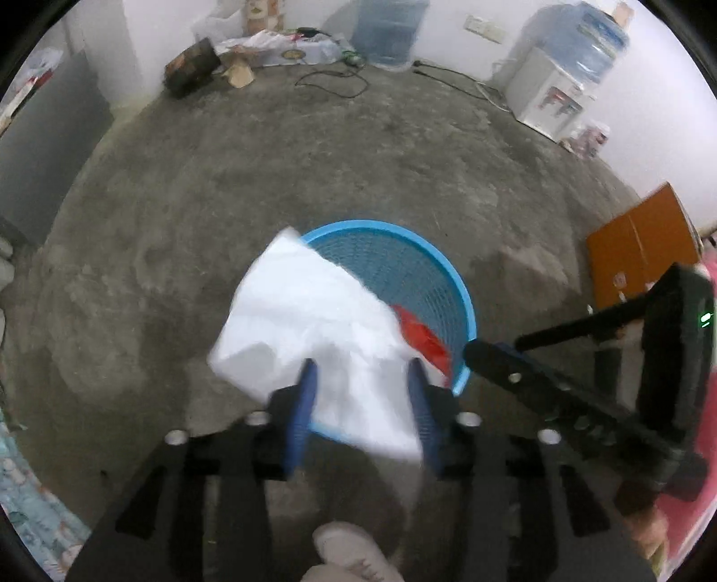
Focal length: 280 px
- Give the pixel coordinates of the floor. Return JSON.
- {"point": [278, 170]}
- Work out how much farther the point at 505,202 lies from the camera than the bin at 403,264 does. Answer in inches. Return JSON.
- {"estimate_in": 13}
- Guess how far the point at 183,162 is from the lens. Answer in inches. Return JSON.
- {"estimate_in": 21}
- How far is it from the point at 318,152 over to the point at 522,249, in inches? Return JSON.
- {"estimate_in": 24}
